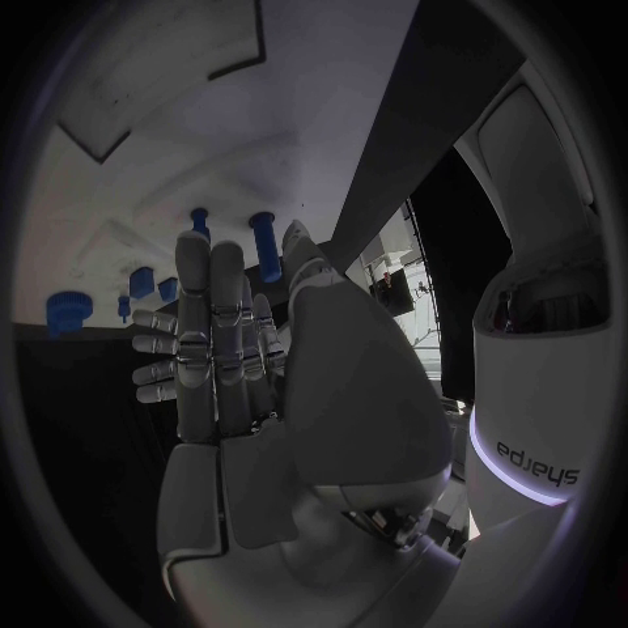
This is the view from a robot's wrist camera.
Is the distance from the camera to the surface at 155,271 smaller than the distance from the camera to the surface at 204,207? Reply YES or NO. NO
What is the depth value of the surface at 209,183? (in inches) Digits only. 3.2
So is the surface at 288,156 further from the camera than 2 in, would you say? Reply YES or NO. YES
